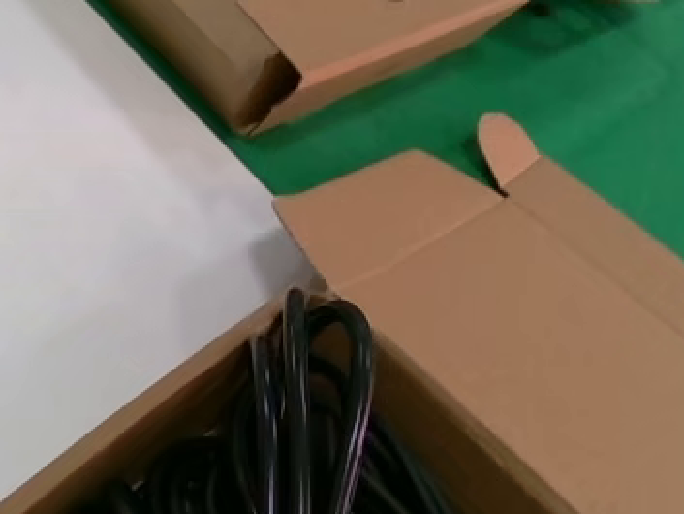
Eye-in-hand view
Question: Which is at a greater distance from the camera, the spot at pixel <498, 227> or the spot at pixel <442, 103>?
1. the spot at pixel <498, 227>
2. the spot at pixel <442, 103>
Answer: 2.

Question: How far into the scene is the spot at pixel <429, 410>, counting from the camera?
1. 0.256 m
2. 0.068 m
3. 0.132 m
Answer: 1.

Question: How far from the camera would you say the spot at pixel <638, 206> is?
1. 0.046 m
2. 0.097 m
3. 0.207 m
4. 0.439 m
Answer: 4.

Question: Which is farther from the spot the photo was taken from, the spot at pixel <413, 450> or the spot at pixel <632, 365>?
1. the spot at pixel <632, 365>
2. the spot at pixel <413, 450>
Answer: 1.

Question: what is distance of the spot at pixel <183, 8> to the camera
1. 0.356 m
2. 0.194 m
3. 0.106 m
Answer: 1.

Question: How far is the spot at pixel <442, 103> from the spot at pixel <413, 450>?
1. 0.237 m
2. 0.402 m
Answer: 1.

Question: Tell me how far it is between the spot at pixel <498, 227> and the spot at pixel <638, 206>.
1. 0.101 m
2. 0.062 m
3. 0.166 m
Answer: 1.

